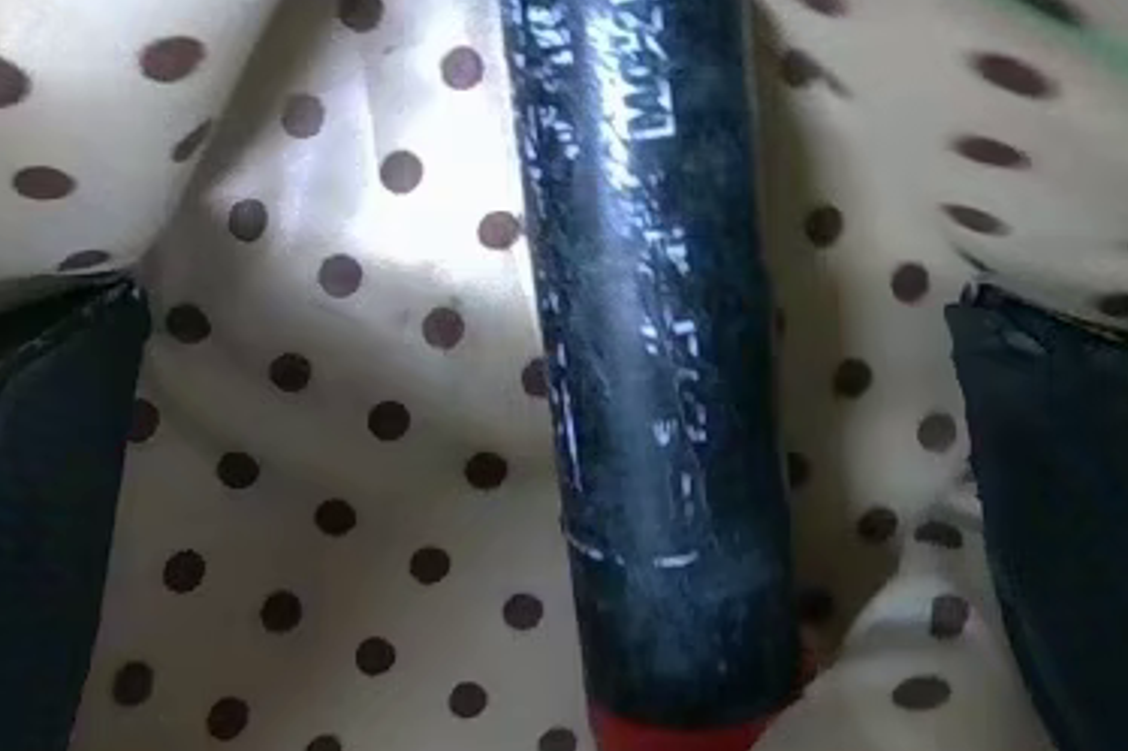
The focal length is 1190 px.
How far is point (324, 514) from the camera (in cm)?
10.9
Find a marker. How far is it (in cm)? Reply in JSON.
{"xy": [649, 333], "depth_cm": 8.9}
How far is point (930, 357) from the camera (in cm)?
10.6
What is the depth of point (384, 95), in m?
0.102
